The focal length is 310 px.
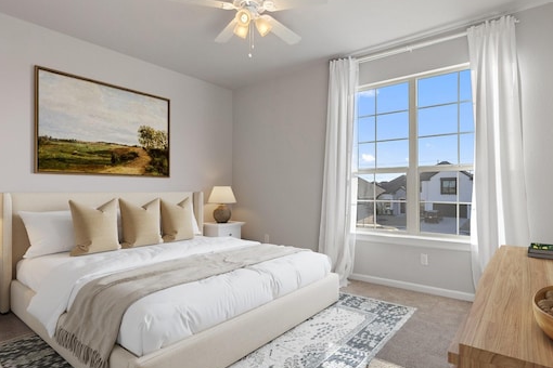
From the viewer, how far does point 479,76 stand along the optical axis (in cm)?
287

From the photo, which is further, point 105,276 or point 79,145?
point 79,145

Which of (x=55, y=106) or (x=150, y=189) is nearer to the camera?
(x=55, y=106)

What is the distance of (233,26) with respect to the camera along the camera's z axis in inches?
108

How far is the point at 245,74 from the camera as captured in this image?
450 cm

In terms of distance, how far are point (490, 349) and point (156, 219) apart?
10.3 feet

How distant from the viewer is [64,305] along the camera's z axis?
6.73 ft

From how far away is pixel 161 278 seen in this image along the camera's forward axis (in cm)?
202

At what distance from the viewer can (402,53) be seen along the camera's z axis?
3.50 m

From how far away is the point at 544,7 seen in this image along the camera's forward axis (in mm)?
2642

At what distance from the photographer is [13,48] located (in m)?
3.24

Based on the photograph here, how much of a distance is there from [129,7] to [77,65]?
107 cm

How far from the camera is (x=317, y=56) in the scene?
154 inches

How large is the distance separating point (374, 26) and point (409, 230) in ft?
7.18

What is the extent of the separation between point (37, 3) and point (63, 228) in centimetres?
198

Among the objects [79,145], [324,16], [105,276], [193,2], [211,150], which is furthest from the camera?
[211,150]

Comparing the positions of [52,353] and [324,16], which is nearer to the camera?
[52,353]

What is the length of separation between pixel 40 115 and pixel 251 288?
2.87m

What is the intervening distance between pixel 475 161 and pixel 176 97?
3763 millimetres

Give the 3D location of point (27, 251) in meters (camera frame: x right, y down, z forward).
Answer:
(-2.16, 0.60, 2.91)

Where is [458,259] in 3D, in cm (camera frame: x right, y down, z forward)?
(186, 77, 304)

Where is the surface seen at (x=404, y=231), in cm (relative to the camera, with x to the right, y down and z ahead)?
(150, 55, 350)

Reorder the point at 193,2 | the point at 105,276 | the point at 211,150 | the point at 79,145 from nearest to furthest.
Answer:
the point at 105,276, the point at 193,2, the point at 79,145, the point at 211,150
